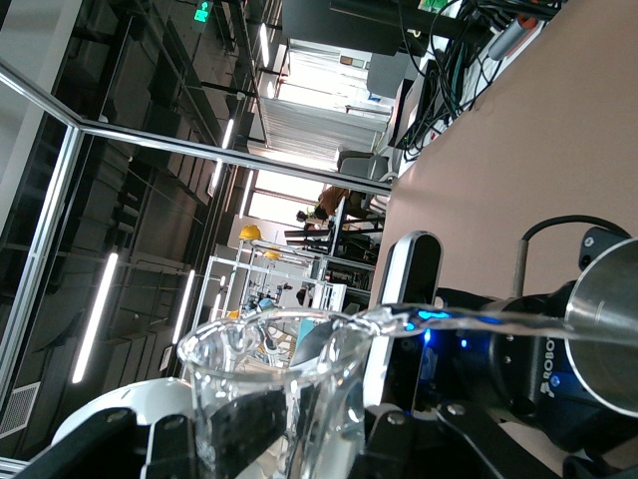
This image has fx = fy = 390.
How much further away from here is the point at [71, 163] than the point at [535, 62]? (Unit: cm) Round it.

About 80 centimeters.

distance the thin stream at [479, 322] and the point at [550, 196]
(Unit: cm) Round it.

About 33 centimeters.

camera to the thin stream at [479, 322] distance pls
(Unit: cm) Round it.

About 18 centimeters.

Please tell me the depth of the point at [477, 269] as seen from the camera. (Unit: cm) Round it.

About 59 centimeters.

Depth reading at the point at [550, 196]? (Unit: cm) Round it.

About 44 centimeters.

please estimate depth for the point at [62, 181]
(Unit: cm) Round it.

About 131 centimeters.

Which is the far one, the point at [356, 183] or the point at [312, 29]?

The point at [356, 183].

